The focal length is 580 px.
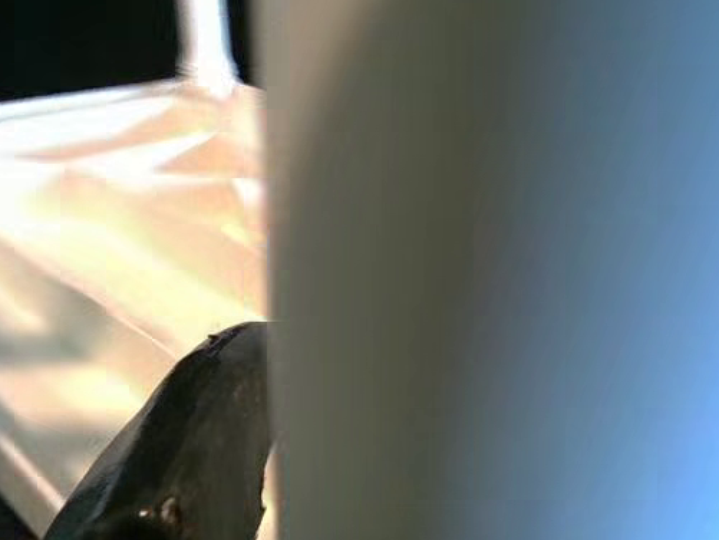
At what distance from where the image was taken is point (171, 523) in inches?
2.37

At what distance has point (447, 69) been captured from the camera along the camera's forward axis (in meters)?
0.052

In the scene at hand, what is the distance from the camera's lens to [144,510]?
2.35 inches

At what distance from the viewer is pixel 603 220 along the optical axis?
0.171ft

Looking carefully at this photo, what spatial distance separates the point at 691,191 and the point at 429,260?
0.025m

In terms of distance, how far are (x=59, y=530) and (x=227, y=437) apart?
0.019 m

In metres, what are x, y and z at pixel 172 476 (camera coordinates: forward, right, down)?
(0.062, -0.020, 0.022)

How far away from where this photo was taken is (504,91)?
2.00 inches

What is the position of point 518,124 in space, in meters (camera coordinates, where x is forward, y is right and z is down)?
(0.051, 0.014, -0.013)

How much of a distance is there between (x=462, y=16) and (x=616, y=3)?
12 millimetres

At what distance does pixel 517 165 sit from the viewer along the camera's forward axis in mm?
52

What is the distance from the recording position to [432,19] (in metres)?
0.051

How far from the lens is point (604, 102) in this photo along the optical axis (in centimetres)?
4.9

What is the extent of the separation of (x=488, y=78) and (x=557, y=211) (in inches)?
0.53

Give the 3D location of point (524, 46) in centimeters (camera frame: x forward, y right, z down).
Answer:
(4.9, 1.4, -1.9)

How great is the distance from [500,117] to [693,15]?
0.017m

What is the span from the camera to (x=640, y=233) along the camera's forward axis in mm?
52

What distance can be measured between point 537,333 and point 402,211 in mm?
18
